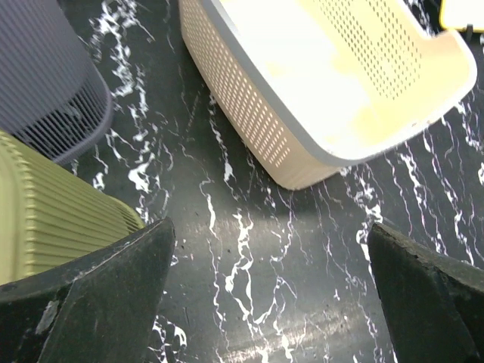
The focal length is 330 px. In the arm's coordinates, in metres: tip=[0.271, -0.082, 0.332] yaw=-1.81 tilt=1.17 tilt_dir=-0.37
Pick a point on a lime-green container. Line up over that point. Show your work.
Lime-green container: pixel (38, 218)
Where the gripper would land: (207, 260)
Error right in the image ~ -0.108 m
Error up in the image ~ 0.005 m
Image right, in the arm's axes = (cos(yaw), sin(yaw)) = (cos(-1.81), sin(-1.81)) = (-0.237, -0.972)
Image up, in the arm's axes = (-sin(yaw), cos(yaw)) = (0.972, -0.237)
Move = error right * image right + error up * image up = -0.108 * (-0.237, -0.972) + 0.005 * (0.972, -0.237) = (0.030, 0.104) m
Goal = tip + move = (0.271, -0.082) + (0.030, 0.104) = (0.301, 0.022) m
Length of the move = sqrt(0.030**2 + 0.104**2) = 0.108 m
Lined up before moving (within 0.02 m)? 0.108 >= 0.02, so no
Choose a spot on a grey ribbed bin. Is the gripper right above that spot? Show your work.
Grey ribbed bin: pixel (33, 87)
Where the gripper would land: (207, 260)
Error right in the image ~ -0.186 m
Error up in the image ~ 0.151 m
Image right, in the arm's axes = (cos(yaw), sin(yaw)) = (cos(-1.81), sin(-1.81)) = (-0.237, -0.972)
Image up, in the arm's axes = (-sin(yaw), cos(yaw)) = (0.972, -0.237)
Move = error right * image right + error up * image up = -0.186 * (-0.237, -0.972) + 0.151 * (0.972, -0.237) = (0.191, 0.145) m
Goal = tip + move = (0.271, -0.082) + (0.191, 0.145) = (0.462, 0.063) m
Length of the move = sqrt(0.191**2 + 0.145**2) = 0.240 m
Lined up (within 0.02 m)? 0.240 >= 0.02, so no
